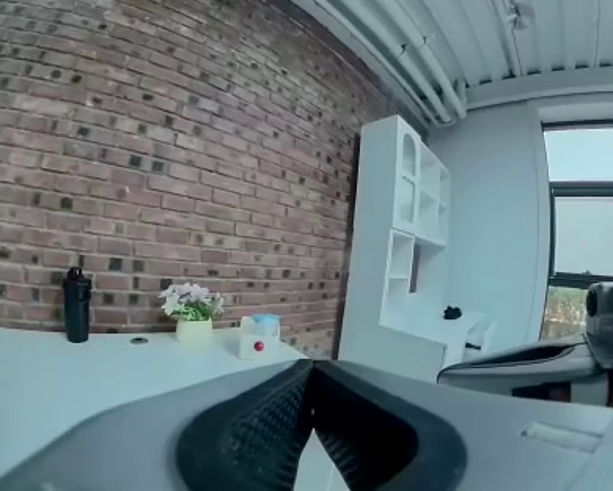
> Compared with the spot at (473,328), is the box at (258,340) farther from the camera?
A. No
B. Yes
A.
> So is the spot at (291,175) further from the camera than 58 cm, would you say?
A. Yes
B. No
A.
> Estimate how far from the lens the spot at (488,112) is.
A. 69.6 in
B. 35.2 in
A.
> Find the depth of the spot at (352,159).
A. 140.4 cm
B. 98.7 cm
A.
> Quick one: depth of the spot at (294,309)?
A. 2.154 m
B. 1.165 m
B.
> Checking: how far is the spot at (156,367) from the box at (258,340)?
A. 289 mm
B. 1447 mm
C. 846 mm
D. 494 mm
A.
